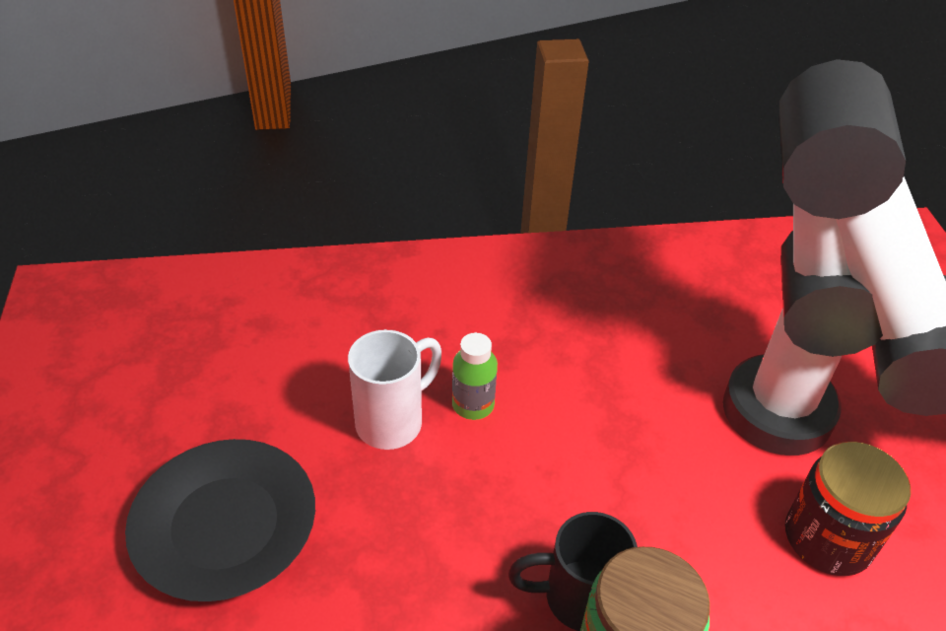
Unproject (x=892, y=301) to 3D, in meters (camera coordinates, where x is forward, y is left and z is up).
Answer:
(0.751, -0.348, 0.012)

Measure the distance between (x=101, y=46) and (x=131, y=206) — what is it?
532 mm

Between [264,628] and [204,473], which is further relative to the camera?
[204,473]

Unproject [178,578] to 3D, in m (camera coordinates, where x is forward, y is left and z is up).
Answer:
(0.792, 0.258, -0.230)

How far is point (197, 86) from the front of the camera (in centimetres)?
292.9

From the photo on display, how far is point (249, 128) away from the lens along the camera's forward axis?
2.864 metres

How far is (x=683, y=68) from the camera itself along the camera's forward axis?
3194 mm

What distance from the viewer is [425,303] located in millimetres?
1054

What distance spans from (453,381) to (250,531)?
0.242 m

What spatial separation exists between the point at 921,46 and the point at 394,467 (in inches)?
126.82

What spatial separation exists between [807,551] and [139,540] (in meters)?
0.603

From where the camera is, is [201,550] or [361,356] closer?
[201,550]

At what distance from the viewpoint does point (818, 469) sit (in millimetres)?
786

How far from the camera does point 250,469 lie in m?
0.877

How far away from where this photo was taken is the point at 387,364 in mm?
914

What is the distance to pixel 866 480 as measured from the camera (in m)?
0.775

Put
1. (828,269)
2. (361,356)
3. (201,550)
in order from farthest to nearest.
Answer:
(361,356) → (201,550) → (828,269)
